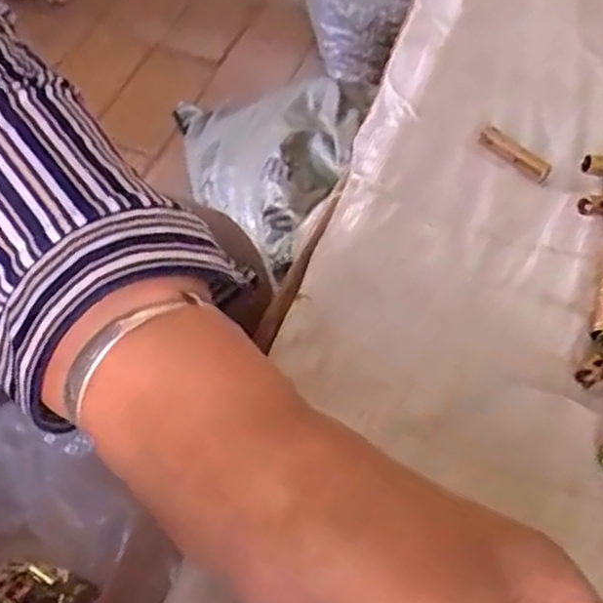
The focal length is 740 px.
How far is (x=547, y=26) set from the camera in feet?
1.531

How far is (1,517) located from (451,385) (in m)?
0.213

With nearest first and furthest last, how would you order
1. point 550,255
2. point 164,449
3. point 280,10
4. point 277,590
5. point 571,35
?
point 277,590 < point 164,449 < point 550,255 < point 571,35 < point 280,10

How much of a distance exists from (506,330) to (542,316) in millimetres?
19

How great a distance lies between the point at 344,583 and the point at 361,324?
0.488 feet

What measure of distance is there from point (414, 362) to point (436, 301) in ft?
0.106

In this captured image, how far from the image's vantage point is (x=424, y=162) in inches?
14.77

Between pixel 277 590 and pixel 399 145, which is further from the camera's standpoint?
pixel 399 145

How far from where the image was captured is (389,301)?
0.321 metres

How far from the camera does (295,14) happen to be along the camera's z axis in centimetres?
141.6

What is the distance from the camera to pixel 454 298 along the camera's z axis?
0.324 meters

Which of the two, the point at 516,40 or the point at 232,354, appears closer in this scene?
the point at 232,354

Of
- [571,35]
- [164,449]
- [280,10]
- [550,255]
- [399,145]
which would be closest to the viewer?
[164,449]

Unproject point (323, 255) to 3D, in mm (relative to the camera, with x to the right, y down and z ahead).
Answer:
(9, -19, 327)

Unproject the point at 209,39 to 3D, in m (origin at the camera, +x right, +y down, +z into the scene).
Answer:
(-0.163, -0.451, 1.353)

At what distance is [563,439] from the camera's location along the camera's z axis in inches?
11.13

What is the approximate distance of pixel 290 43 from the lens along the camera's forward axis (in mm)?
1328

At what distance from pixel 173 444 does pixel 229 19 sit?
1.329 meters

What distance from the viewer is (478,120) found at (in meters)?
0.416

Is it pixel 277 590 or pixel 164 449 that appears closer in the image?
pixel 277 590

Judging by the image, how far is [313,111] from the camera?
956mm

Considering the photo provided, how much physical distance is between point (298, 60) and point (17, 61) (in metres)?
1.034

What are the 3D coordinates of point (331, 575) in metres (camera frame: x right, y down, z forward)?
(0.008, 0.069, 0.180)
